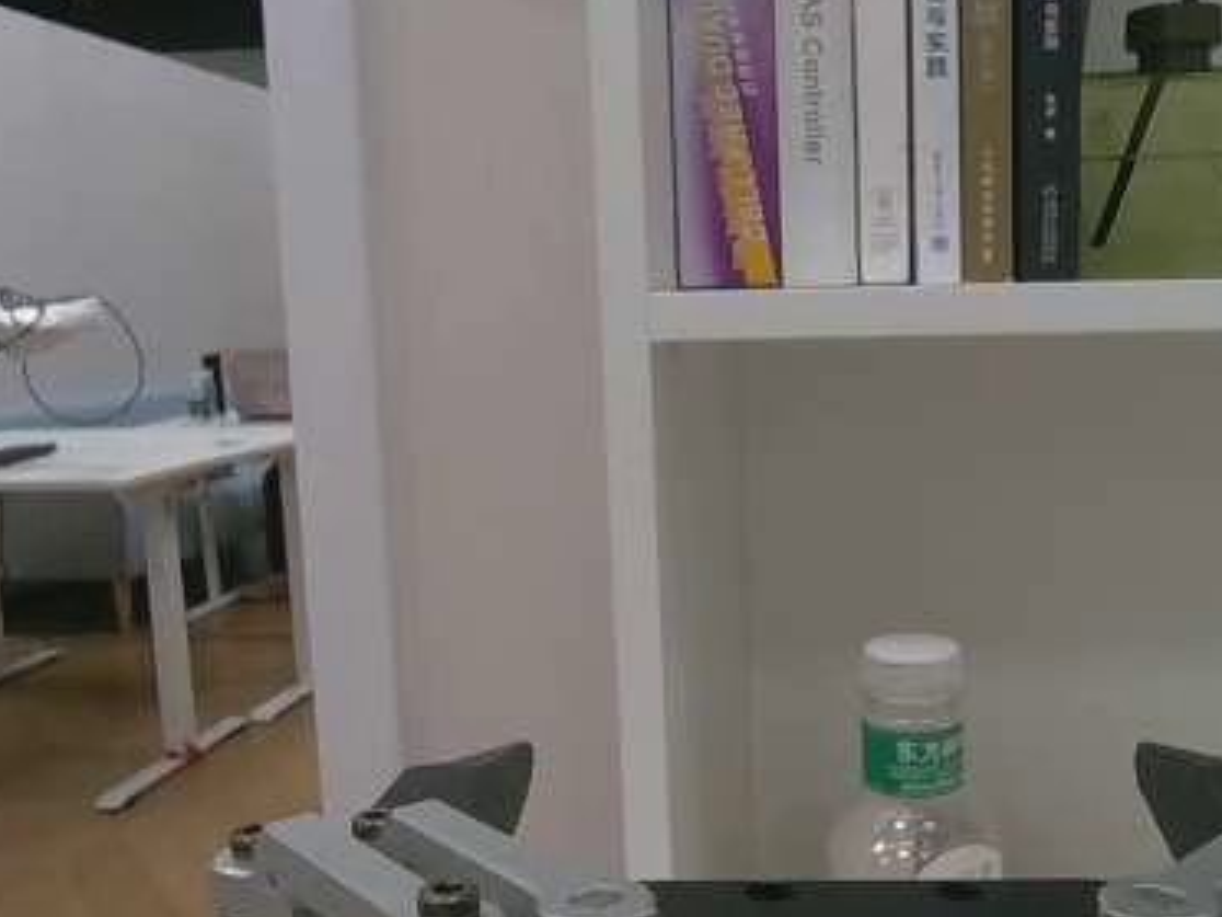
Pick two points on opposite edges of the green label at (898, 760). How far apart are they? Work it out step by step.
Physical size ≈ 3.8 cm
Endpoints: (865, 760), (960, 760)
Size in the image = 960 - 865 = 95 px
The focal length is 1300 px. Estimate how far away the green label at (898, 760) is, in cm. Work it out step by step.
Distance = focal length × physical size / size in the image = 1300 × 3.8 / 95 = 52.0 cm
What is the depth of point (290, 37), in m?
0.711
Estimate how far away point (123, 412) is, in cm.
406.0
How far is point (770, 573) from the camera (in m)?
0.724
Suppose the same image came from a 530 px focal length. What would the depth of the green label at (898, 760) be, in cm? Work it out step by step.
Distance = focal length × physical size / size in the image = 530 × 3.8 / 95 = 21.2 cm
